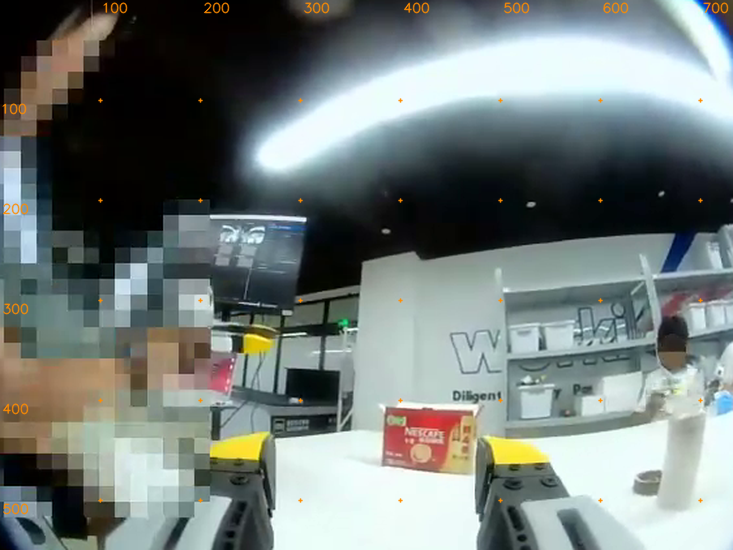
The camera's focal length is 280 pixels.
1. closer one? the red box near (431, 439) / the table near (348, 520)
The table.
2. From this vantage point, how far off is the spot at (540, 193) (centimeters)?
214.9 cm.
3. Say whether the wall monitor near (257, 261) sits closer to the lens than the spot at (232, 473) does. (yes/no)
No.
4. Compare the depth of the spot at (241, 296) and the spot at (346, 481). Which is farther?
The spot at (241, 296).
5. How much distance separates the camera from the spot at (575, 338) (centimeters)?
213.8 cm.
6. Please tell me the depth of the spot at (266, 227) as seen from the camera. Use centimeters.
92.7 cm.
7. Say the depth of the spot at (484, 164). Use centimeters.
205.5 cm.
